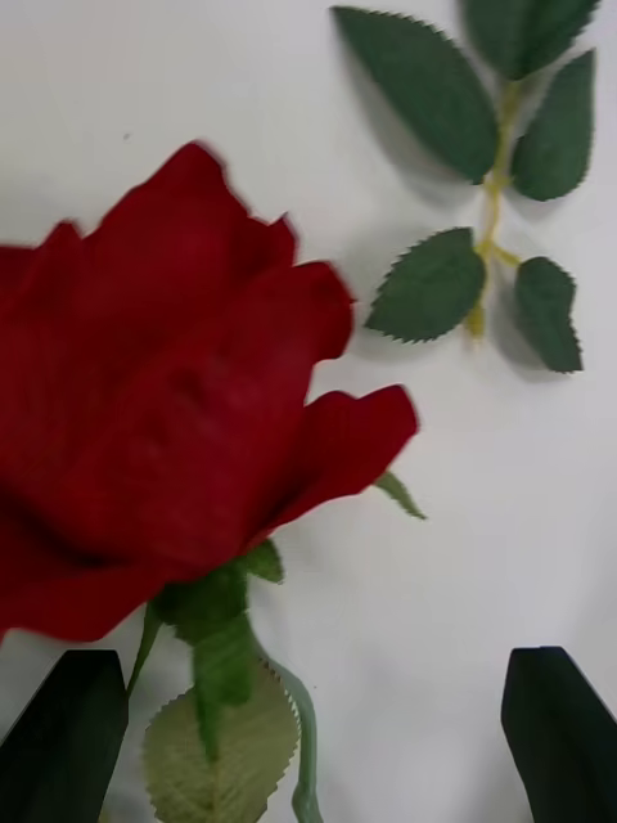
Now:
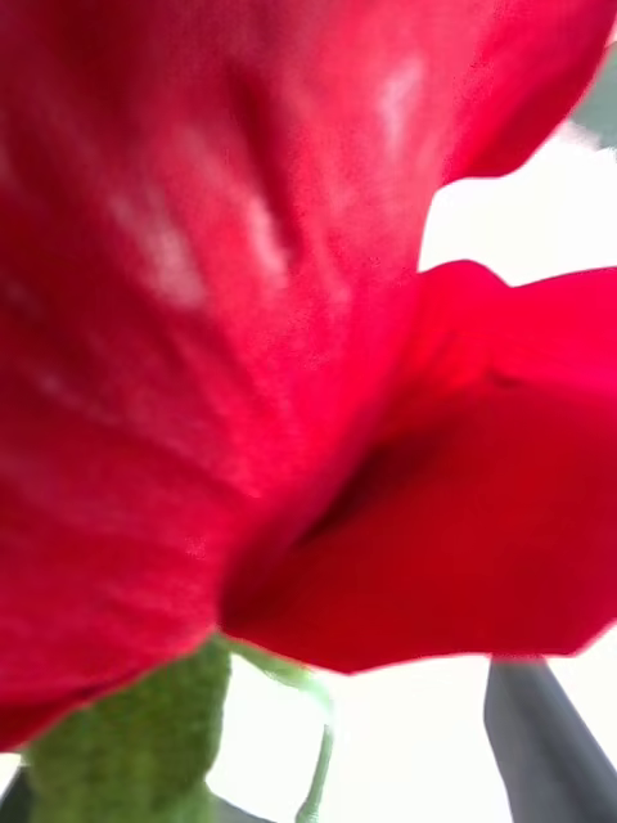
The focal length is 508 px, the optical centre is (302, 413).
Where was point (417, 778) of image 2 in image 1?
[397, 754]
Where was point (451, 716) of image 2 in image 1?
[405, 687]
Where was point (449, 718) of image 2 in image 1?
[404, 689]
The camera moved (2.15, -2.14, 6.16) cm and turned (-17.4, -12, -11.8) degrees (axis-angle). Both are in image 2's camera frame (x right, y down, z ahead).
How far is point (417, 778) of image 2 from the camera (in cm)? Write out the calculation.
Match in image 1: (397, 754)
Lens distortion: too large to triangulate
Estimated depth: about 12.1 cm
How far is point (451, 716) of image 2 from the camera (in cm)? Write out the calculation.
Match in image 1: (405, 687)
Lens distortion: small
With the camera's turn undone = (405, 687) rotated by (17.4, 12, 11.8) degrees = (462, 545)
Parallax in y = 545 - 716 = -171 px
Pixels from centre = 545 - 413 = 132 px
Depth = (focal length * move down - pixels from centre * move ahead) / parallax = (508 * (-2.14) - 132 * 6.16) / (-171) = (-1087.12 - 813.12) / (-171) = -1900.24 / (-171) = 11.1 cm
